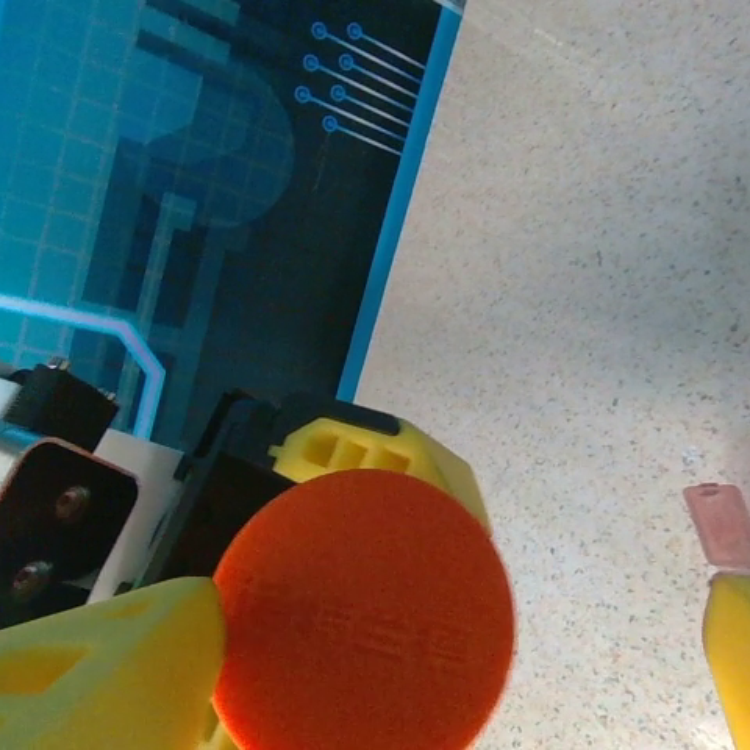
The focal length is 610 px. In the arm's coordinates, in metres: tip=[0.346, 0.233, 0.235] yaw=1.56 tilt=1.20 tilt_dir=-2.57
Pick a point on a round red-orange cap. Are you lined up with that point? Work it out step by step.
Round red-orange cap: at (364, 586)
Where the gripper would land if it went straight down: (479, 609)
Error right in the picture ≈ -0.011 m
Error up in the picture ≈ 0.004 m
Picture right, in the arm's axes = (cos(yaw), sin(yaw)) = (cos(1.56), sin(1.56)) = (0.011, 1.000)
Picture up, in the arm's axes = (-sin(yaw), cos(yaw)) = (-1.000, 0.011)
Move = error right × picture right + error up × picture up = -0.011 × (0.011, 1.000) + 0.004 × (-1.000, 0.011) = (-0.004, -0.011) m
Target = tip + move = (0.346, 0.233) + (-0.004, -0.011) = (0.342, 0.222) m
Length of the move = √((-0.004)² + (-0.011)²) = 0.012 m
Lined up (within 0.02 m)? 0.012 < 0.02, so yes
